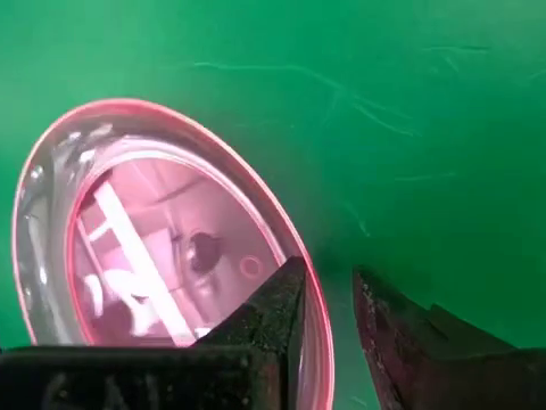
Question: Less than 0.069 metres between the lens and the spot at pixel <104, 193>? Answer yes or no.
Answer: no

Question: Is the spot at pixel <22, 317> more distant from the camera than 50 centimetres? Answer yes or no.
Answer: no

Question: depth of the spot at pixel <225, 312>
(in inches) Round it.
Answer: 5 inches

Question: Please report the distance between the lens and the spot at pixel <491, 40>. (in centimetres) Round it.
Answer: 7 centimetres

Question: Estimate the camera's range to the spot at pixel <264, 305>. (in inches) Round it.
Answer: 3 inches

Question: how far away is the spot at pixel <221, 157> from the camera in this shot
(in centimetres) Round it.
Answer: 11 centimetres

